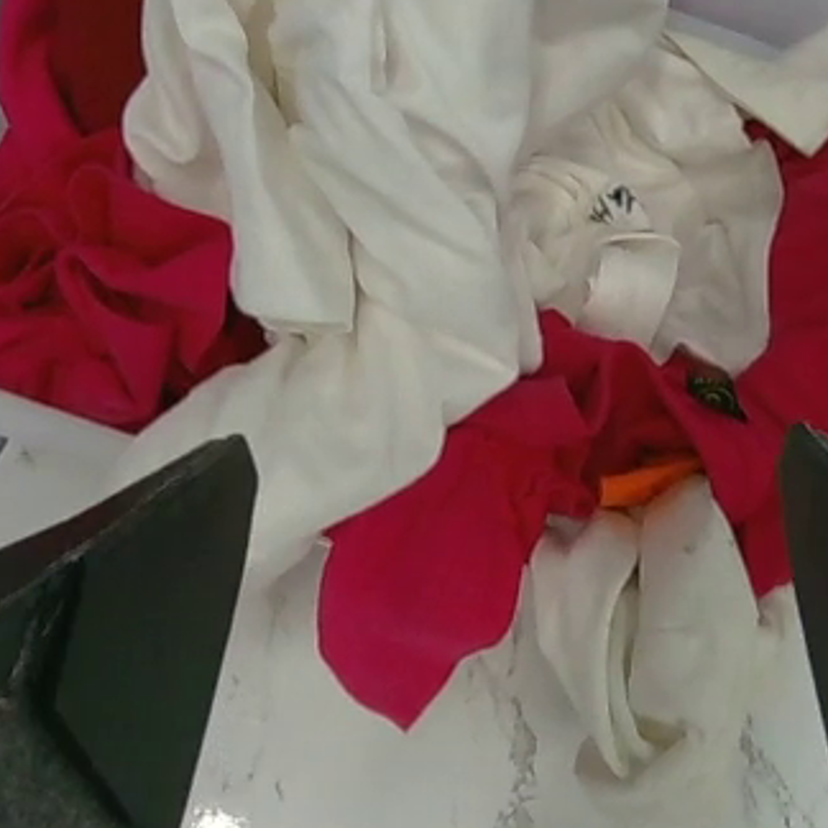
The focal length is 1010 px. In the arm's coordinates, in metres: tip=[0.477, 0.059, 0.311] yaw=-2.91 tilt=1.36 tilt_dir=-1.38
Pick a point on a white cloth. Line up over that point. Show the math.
White cloth: pixel (369, 31)
Where the gripper would land: (421, 677)
Error right in the picture ≈ -0.029 m
Error up in the picture ≈ 0.143 m
Picture right, in the arm's axes = (cos(yaw), sin(yaw)) = (cos(-2.91), sin(-2.91)) = (-0.973, -0.230)
Picture up, in the arm's axes = (-sin(yaw), cos(yaw)) = (0.230, -0.973)
Move = error right × picture right + error up × picture up = -0.029 × (-0.973, -0.230) + 0.143 × (0.230, -0.973) = (0.061, -0.132) m
Target = tip + move = (0.477, 0.059) + (0.061, -0.132) = (0.538, -0.073) m
Length of the move = √(0.061² + (-0.132)²) = 0.145 m
Already lined up (within 0.02 m)? 0.145 ≥ 0.02, so no
